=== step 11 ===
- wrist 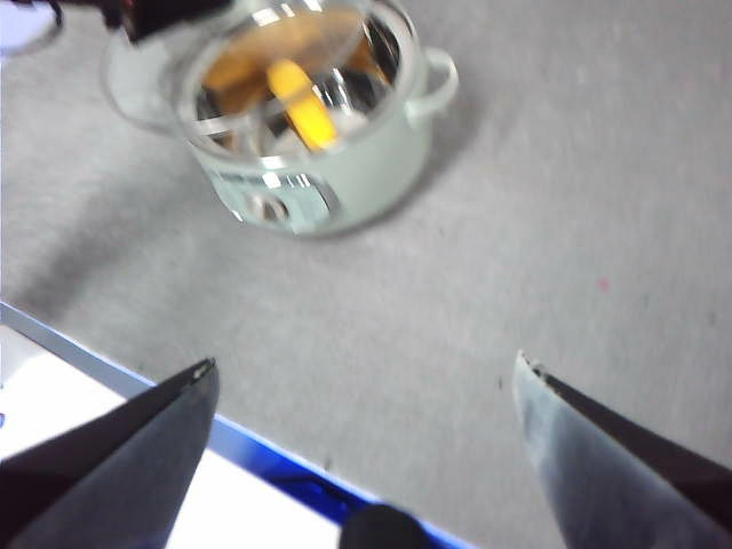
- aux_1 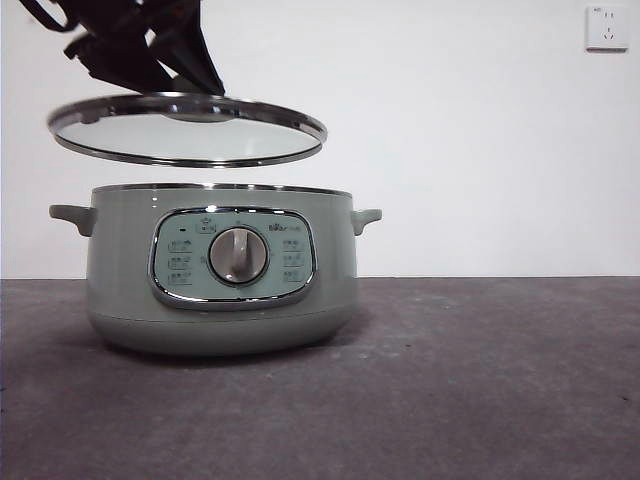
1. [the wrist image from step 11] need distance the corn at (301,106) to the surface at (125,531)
18.8 inches
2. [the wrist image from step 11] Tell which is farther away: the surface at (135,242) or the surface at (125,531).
The surface at (135,242)
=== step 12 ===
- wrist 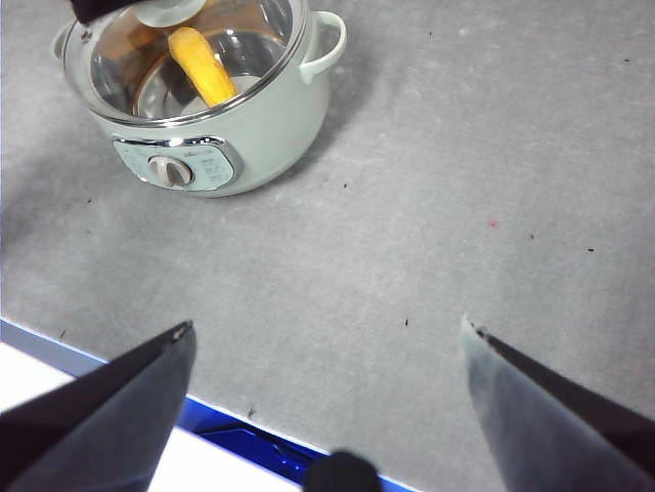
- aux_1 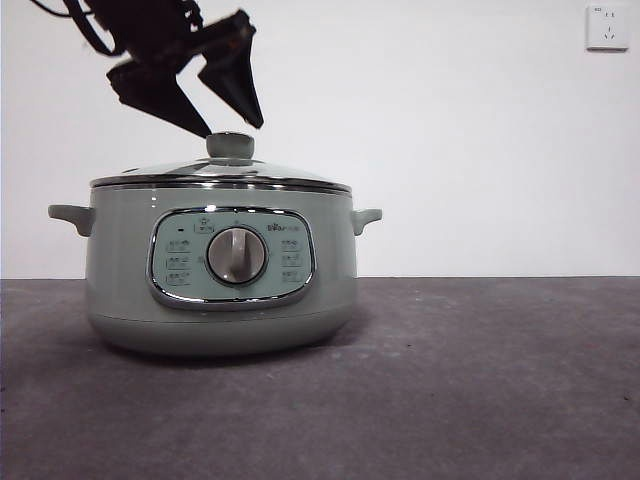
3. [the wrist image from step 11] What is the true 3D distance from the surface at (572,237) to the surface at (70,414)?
20.1 inches
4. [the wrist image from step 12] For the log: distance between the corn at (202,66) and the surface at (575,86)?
16.0 inches
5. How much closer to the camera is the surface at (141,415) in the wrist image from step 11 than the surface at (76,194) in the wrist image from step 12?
17.6 inches
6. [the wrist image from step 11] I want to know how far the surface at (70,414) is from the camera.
19.7 inches
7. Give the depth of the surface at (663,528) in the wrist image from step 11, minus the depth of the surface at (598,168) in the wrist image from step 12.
-15.4 inches
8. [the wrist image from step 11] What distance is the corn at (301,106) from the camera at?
20.3 inches
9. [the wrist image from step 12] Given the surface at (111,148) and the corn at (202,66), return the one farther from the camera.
The surface at (111,148)
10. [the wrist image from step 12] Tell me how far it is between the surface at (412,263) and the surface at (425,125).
6.7 inches
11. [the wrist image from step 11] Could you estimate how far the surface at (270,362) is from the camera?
19.3 inches
